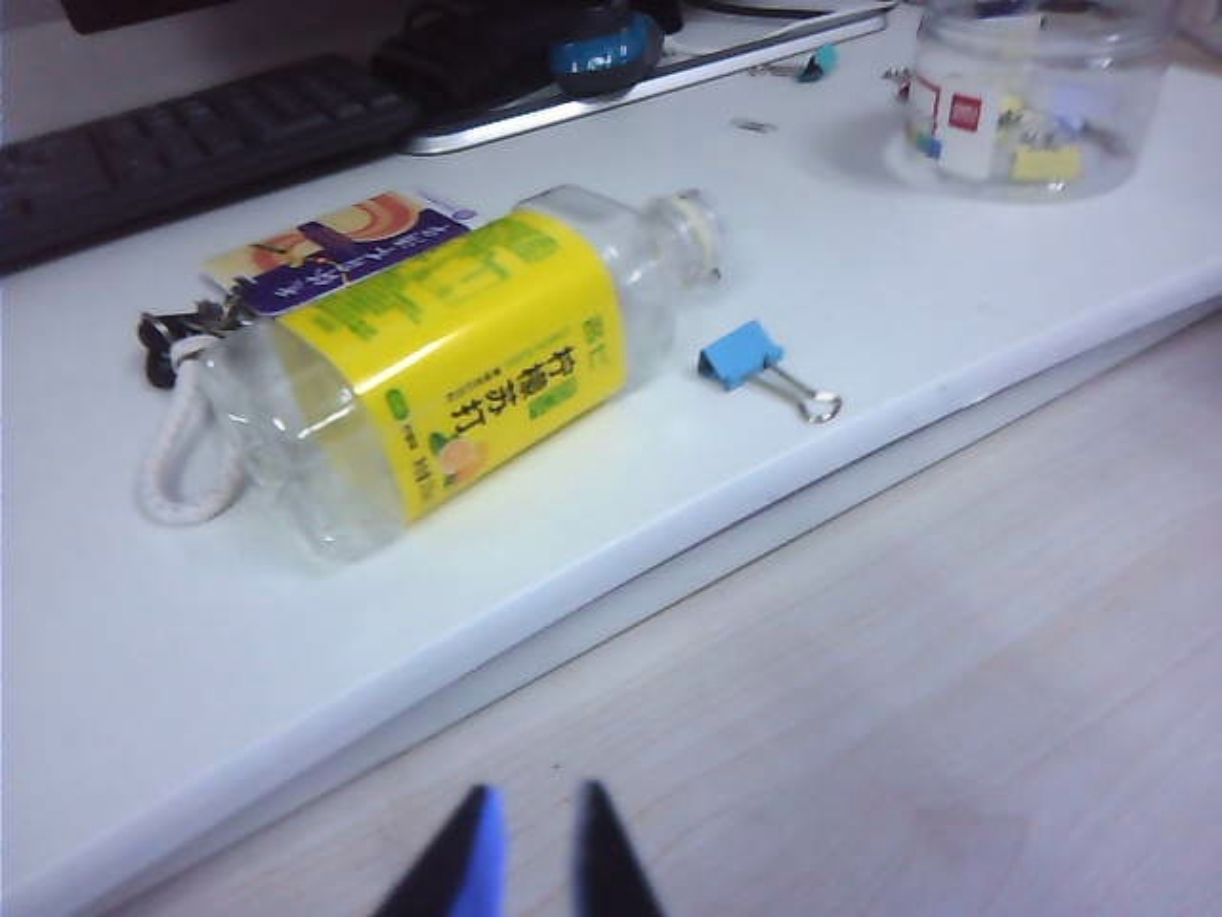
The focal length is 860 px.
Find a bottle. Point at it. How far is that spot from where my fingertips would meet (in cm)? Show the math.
Where the fingertips would meet: at (542, 808), depth: about 9.5 cm
Bottle: at (367, 402), depth: about 21.4 cm
Forward = object depth - fingertip depth = 21.4 - 9.5 = 11.9 cm
Right of the fingertips: about -5.5 cm
Down from the fingertips: about -5.2 cm
Distance = sqrt(forward^2 + right^2 + down^2) = sqrt(11.9^2 + (-5.5)^2 + (-5.2)^2) = 14.1 cm
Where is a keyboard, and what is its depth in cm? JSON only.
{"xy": [86, 182], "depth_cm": 41.1}
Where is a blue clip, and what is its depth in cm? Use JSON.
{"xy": [736, 358], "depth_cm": 28.5}
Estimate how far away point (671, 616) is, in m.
0.29
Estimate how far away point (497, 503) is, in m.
0.25
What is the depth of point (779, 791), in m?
0.24
